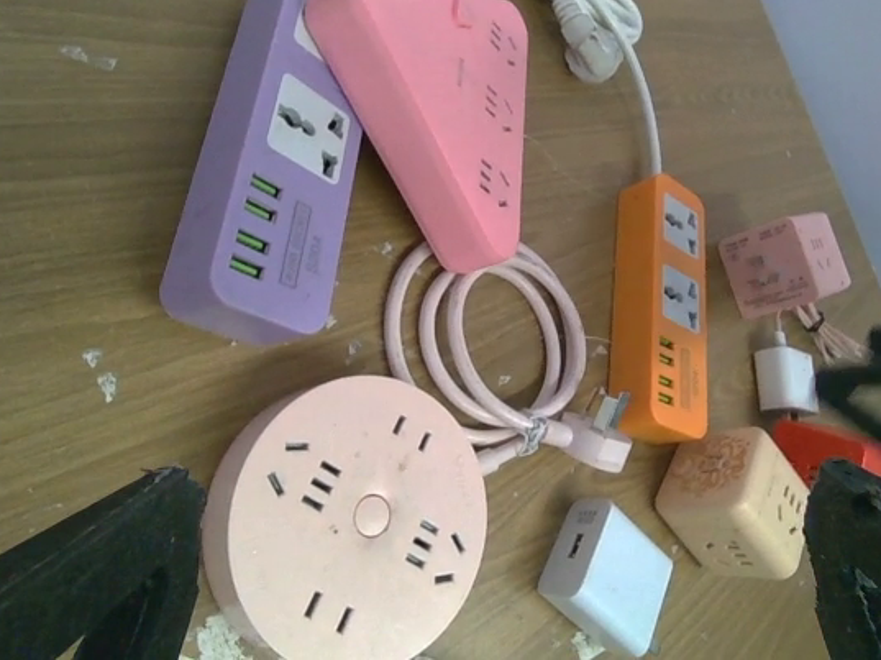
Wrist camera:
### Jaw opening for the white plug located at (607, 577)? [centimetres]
Roughly 5.7 cm

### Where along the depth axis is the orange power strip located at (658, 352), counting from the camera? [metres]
Roughly 0.346 m

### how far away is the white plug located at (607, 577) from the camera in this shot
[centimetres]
Roughly 28.5 cm

